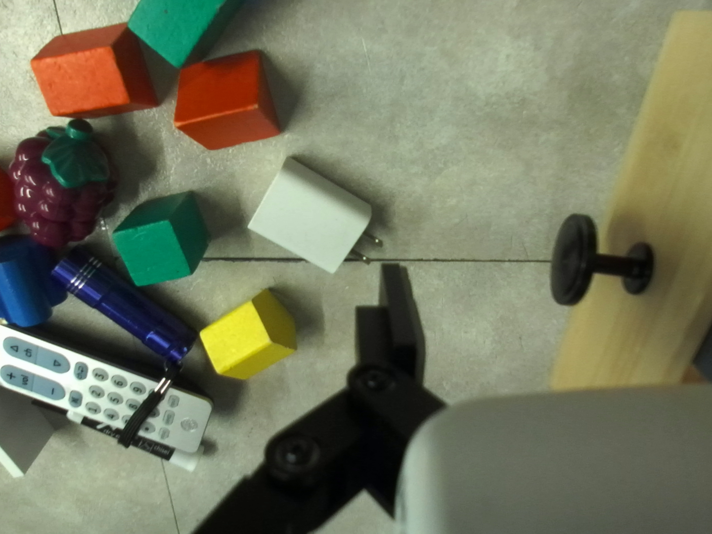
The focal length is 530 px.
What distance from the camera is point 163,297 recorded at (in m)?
0.32

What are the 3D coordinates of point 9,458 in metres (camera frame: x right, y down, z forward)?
(-0.222, 0.122, 0.330)

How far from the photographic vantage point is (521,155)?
0.28 metres

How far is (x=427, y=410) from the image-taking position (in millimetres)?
97

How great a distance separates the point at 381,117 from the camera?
0.27m

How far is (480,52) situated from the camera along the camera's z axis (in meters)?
0.25

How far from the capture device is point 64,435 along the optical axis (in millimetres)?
374

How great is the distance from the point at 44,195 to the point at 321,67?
0.469 feet

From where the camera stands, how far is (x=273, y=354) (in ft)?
0.98

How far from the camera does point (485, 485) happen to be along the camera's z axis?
0.229 feet

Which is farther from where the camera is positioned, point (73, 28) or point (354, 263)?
point (354, 263)

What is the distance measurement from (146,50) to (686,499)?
0.887ft

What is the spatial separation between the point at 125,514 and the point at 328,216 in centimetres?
31.6

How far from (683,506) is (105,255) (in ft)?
1.00

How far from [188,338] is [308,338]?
73 millimetres

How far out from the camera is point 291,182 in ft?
0.85

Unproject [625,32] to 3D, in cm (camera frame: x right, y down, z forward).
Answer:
(12.4, -10.8, 24.9)

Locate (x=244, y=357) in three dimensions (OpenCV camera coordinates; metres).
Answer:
(-0.062, 0.050, 0.290)

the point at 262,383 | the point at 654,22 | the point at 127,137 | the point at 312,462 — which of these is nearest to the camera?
the point at 312,462

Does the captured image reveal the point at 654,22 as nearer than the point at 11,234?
Yes

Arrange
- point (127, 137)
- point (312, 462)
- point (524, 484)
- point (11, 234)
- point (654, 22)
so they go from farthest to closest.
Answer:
point (11, 234)
point (127, 137)
point (654, 22)
point (312, 462)
point (524, 484)

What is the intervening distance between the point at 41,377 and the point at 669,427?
0.34m
